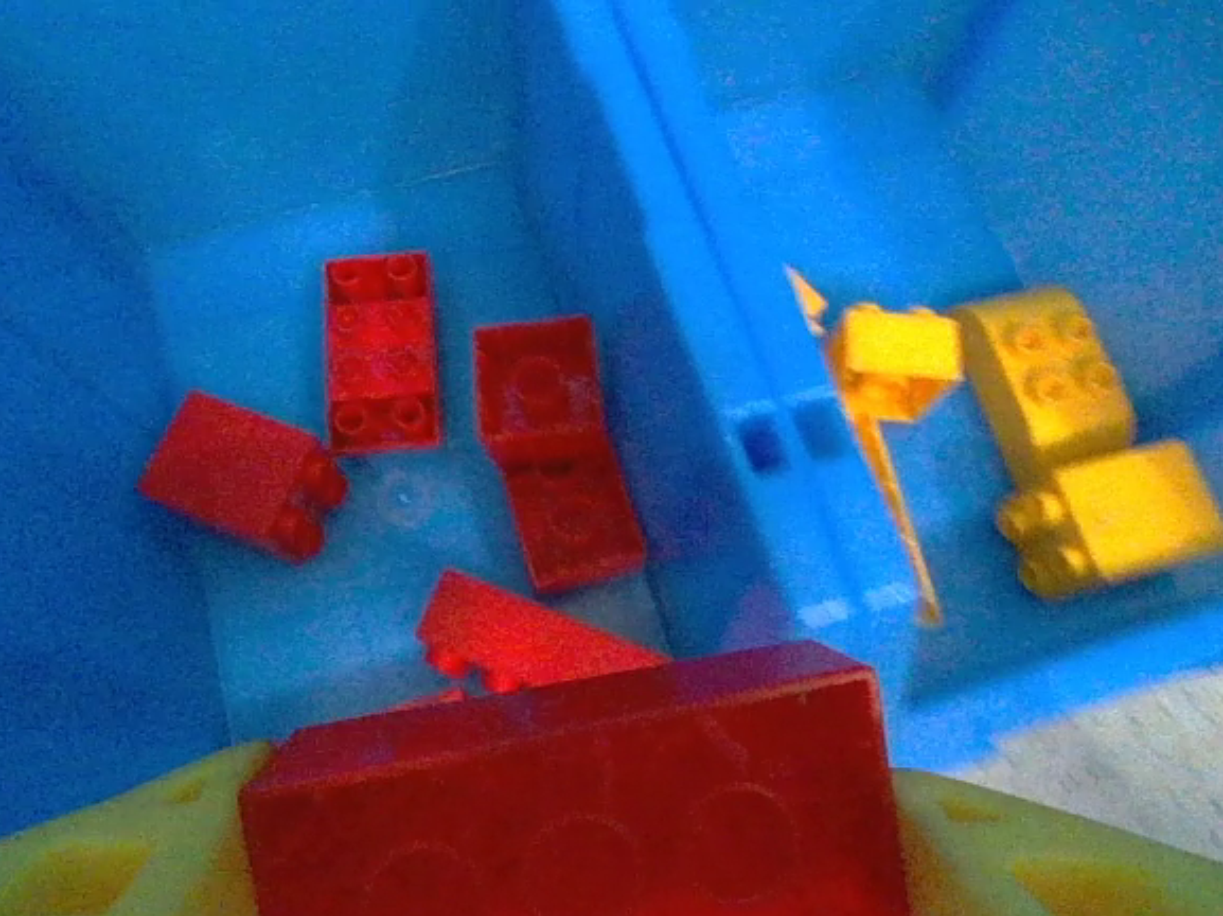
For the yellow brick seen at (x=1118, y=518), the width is 0.033 meters.
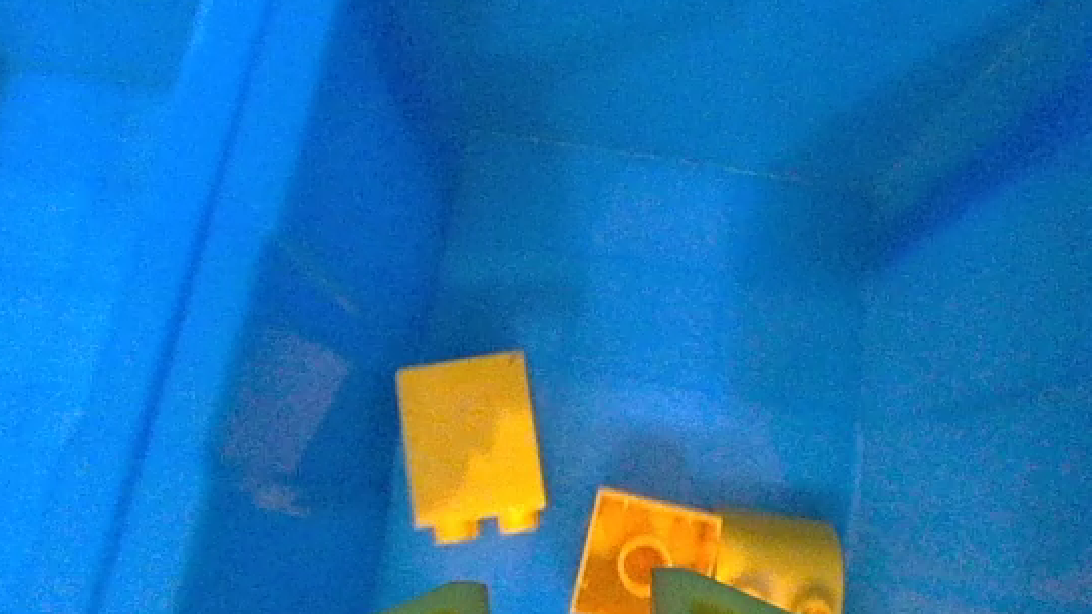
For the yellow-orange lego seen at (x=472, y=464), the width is 0.031 meters.
